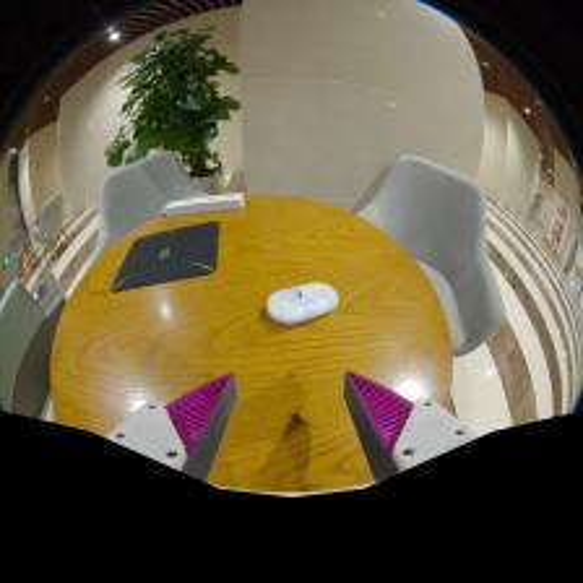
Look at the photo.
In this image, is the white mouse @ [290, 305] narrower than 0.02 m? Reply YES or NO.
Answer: NO
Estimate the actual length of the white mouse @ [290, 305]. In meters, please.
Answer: 0.103
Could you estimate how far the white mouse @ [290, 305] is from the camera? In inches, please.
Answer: 12.3
